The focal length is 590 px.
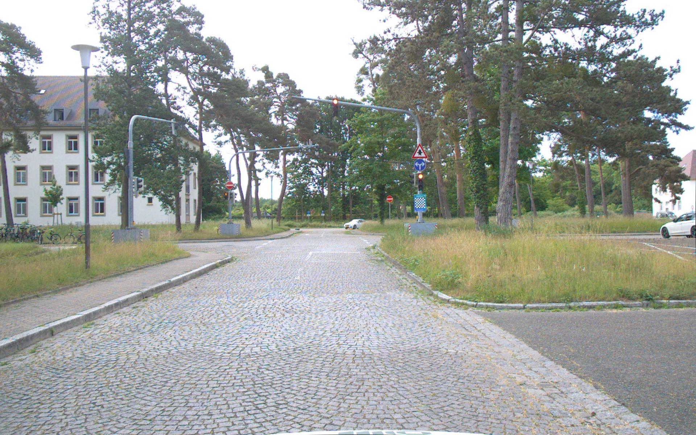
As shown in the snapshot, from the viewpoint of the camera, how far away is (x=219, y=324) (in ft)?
28.1

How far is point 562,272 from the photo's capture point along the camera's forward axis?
11467 millimetres

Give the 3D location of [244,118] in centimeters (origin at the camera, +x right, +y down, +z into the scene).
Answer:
(-924, -771, 4955)

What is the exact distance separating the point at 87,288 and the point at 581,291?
33.4 ft

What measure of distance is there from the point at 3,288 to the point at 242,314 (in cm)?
498

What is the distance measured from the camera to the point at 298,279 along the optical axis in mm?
14422

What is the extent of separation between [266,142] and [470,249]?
37.5 meters

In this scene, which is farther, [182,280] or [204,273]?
[204,273]

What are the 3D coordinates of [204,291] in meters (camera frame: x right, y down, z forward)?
(-3.32, 1.65, 12.99)

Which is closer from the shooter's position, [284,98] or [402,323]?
[402,323]

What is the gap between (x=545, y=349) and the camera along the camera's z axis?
6911mm

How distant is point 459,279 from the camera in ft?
40.1

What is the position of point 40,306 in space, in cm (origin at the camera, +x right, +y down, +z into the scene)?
(-546, 154, 1020)

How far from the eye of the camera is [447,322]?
8716 mm

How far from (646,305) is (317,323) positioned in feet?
18.4

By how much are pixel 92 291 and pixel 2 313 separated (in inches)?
107

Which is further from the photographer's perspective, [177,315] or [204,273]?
[204,273]

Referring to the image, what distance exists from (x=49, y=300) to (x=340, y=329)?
6.38m

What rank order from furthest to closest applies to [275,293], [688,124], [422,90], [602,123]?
1. [688,124]
2. [422,90]
3. [602,123]
4. [275,293]

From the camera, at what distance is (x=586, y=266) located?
11.8 m

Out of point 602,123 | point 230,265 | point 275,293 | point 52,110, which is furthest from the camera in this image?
point 52,110

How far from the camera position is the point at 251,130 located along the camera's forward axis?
4893 cm

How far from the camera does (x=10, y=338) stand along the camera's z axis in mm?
7549
